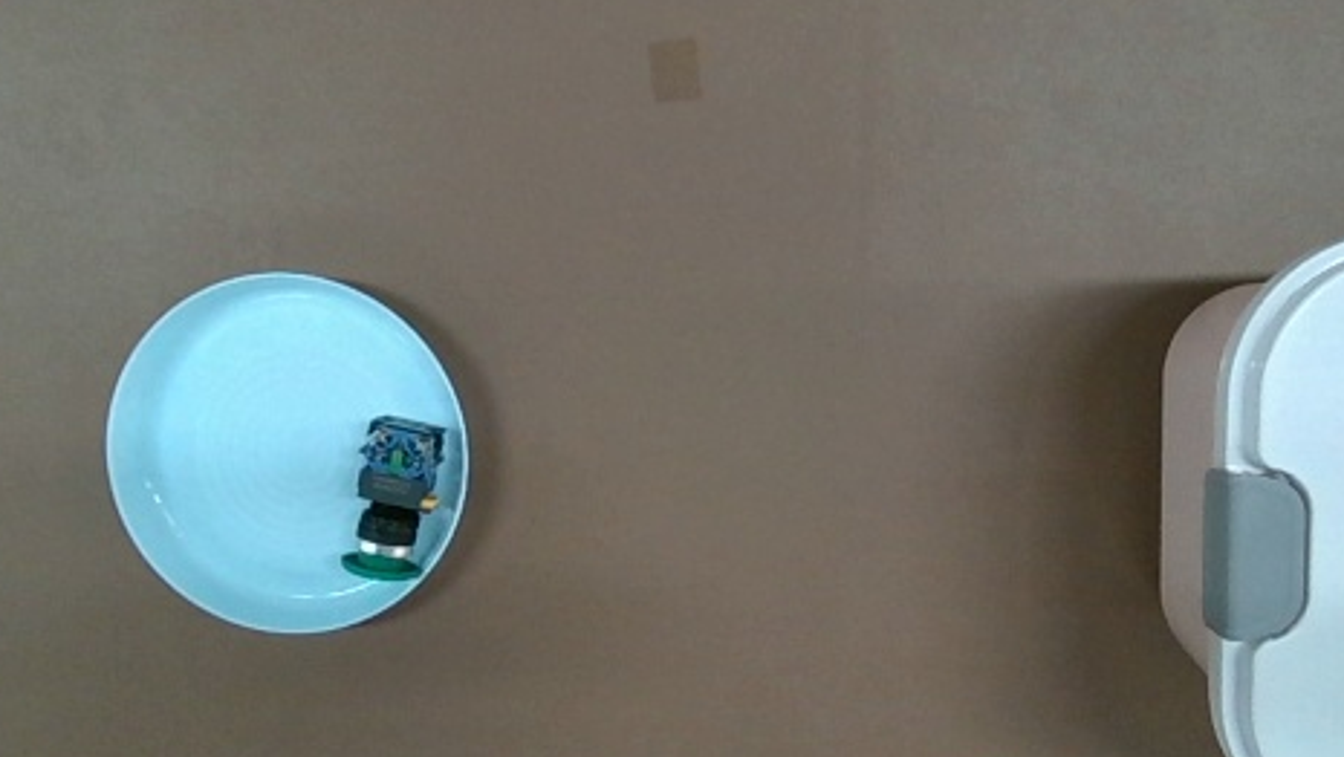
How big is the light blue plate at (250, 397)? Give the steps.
Physical size ≈ 18.2 cm
Opposite edges: (108, 453), (466, 453)
Apparent size = 466 - 108 = 358 px
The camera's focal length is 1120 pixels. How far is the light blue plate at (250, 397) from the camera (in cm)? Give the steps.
Depth = focal length · physical size / apparent size = 1120 · 18.2 / 358 = 56.9 cm
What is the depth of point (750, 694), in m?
0.590
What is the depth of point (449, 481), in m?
0.564
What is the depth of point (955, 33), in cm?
55.0
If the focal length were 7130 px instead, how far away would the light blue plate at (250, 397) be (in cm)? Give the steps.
Depth = focal length · physical size / apparent size = 7130 · 18.2 / 358 = 362.5 cm
